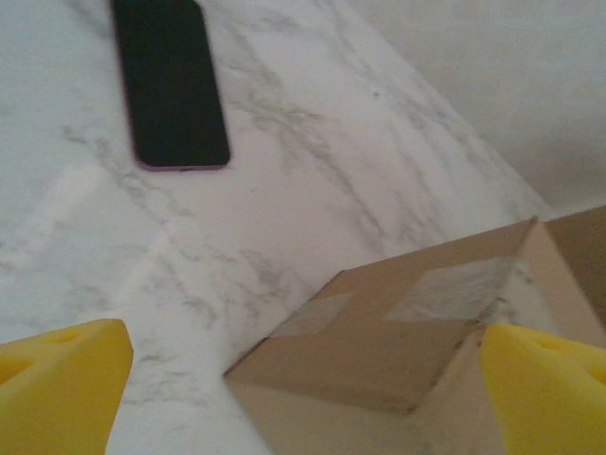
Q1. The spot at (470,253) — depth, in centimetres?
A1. The camera is 19.6 cm from the spot at (470,253).

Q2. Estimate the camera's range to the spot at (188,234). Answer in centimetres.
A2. Approximately 26.0 cm.

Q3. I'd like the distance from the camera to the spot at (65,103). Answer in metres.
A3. Roughly 0.240 m from the viewpoint.

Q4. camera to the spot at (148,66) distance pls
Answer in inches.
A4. Maybe 10.5 in.

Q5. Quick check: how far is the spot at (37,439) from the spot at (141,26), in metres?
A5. Around 0.288 m.

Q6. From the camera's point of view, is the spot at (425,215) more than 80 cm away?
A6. No

